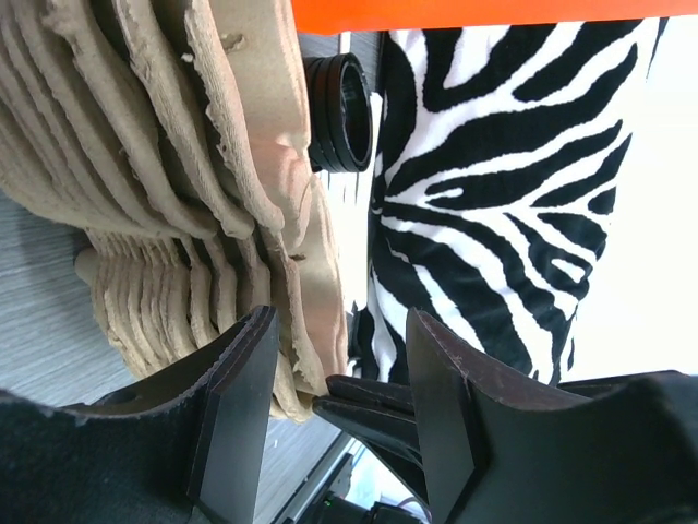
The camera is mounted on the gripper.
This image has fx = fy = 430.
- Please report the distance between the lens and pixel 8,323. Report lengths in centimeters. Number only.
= 18.7
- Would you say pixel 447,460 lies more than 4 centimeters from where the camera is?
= Yes.
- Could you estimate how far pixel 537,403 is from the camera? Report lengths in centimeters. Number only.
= 6.7
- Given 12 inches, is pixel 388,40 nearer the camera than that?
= No.
